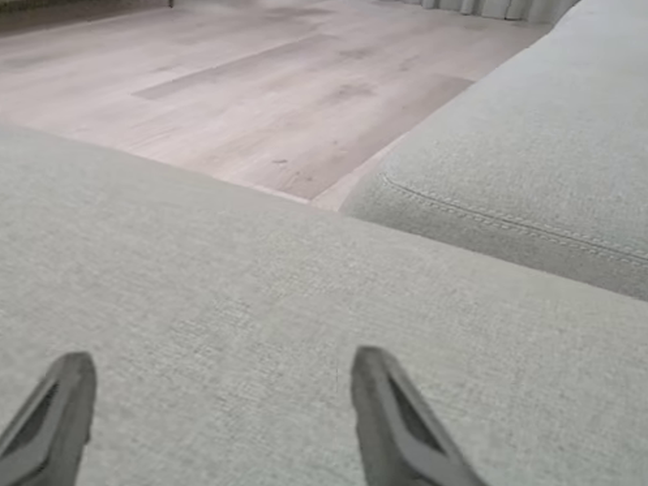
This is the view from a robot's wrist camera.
[INFO] camera-to-spot at (271, 31) distance: 8.7 feet
[INFO] camera-to-spot at (274, 176) distance: 4.5 feet
[INFO] camera-to-spot at (546, 412) distance: 0.7 feet
